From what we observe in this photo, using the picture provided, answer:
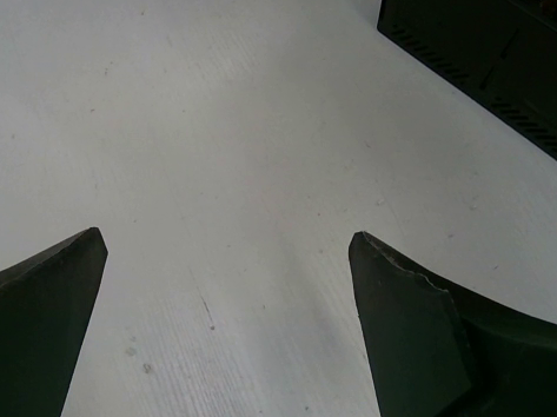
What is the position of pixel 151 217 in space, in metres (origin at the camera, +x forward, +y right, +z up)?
(0.311, -0.087, -0.006)

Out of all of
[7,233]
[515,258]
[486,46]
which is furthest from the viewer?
[7,233]

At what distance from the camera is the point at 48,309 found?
107 mm

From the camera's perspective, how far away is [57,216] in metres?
0.32

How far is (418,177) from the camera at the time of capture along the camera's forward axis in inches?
11.92

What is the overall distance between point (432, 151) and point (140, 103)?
0.21 metres

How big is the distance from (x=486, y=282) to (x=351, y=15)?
20.5 cm

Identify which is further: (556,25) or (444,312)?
(556,25)

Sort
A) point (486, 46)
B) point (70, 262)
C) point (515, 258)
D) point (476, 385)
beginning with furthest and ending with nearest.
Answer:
point (515, 258), point (486, 46), point (70, 262), point (476, 385)

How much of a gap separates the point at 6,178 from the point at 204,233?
160mm

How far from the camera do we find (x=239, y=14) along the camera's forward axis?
1.135 ft

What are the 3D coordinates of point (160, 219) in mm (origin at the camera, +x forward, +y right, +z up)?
(310, -80, -8)

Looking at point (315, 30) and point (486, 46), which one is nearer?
point (486, 46)

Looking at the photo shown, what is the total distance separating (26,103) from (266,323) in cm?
25.0

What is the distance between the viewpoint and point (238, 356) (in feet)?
0.93

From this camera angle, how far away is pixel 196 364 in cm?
28.5

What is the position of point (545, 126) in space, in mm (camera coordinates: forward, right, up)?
(279, 157, 48)

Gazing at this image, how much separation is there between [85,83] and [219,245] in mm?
169

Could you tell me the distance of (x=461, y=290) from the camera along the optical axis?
102 millimetres

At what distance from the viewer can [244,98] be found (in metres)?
0.33

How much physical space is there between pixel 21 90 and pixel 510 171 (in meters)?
0.36

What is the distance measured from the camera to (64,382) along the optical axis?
4.62 inches

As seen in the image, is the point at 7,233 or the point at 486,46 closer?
the point at 486,46
